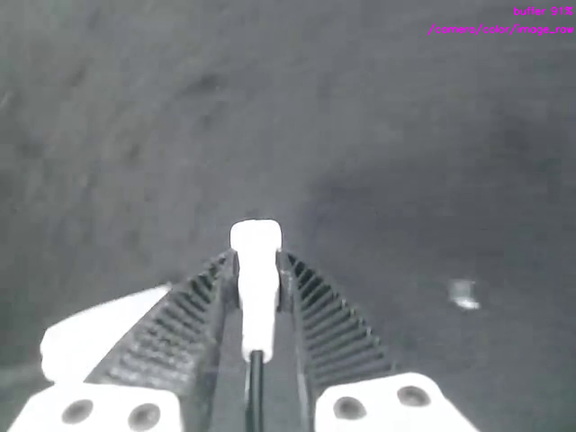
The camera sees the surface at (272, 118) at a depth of 16.1 centimeters.
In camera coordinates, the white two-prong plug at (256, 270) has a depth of 12.4 centimeters.
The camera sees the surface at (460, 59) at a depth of 15.3 centimeters.
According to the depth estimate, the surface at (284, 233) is 16.2 centimeters from the camera.
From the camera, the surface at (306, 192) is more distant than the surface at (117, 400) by 8.7 centimeters.
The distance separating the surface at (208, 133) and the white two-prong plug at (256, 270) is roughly 6.7 centimeters.
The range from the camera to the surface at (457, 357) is 15.7 centimeters.
